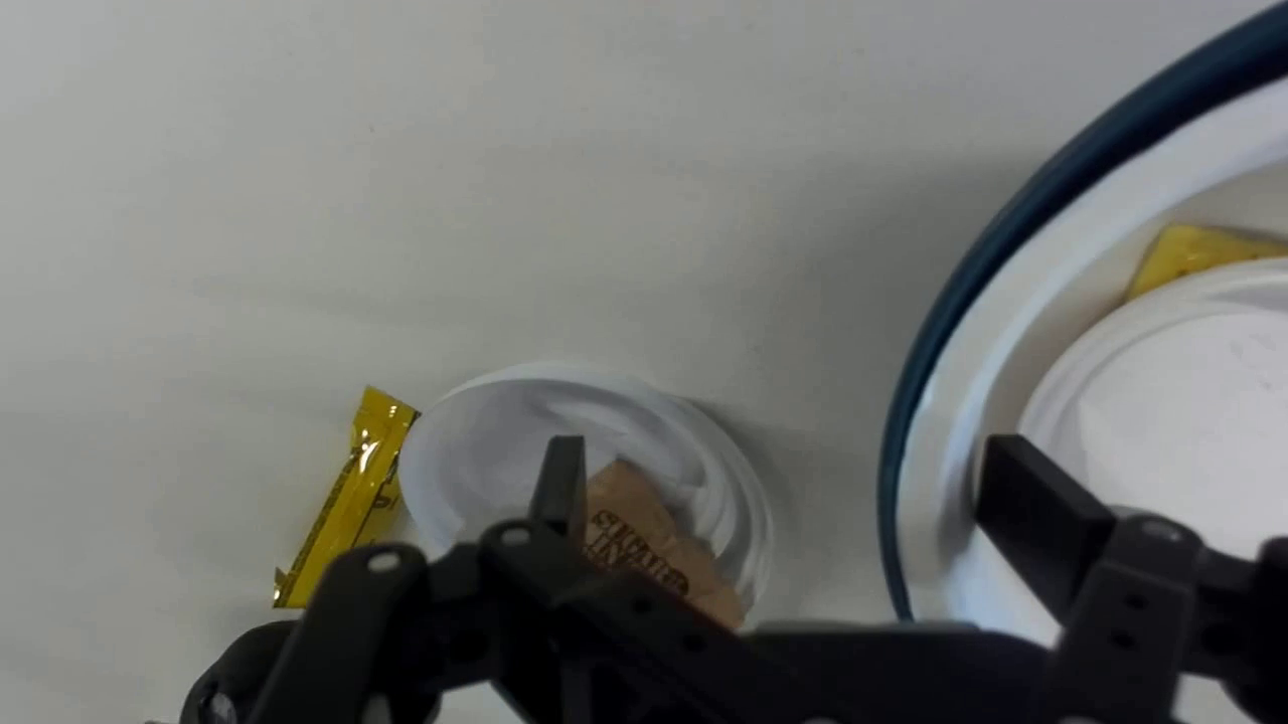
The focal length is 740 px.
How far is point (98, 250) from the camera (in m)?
0.270
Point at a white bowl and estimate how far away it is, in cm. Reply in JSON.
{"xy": [955, 391], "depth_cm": 14.9}
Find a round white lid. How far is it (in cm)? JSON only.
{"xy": [1187, 391], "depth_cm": 17.1}
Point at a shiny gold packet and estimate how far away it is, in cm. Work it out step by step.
Pixel: (354, 505)
Edge pixels: (327, 499), (390, 530)
Size in the image = √((390 − 327)² + (530 − 499)²) = 70 px
True size ≈ 2.5 cm
Distance = focal length × true size / size in the image = 740 × 2.5 / 70 = 26.4 cm
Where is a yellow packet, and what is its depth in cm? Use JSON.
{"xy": [1187, 256], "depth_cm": 16.3}
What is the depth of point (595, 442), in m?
0.214
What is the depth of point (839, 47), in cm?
18.0
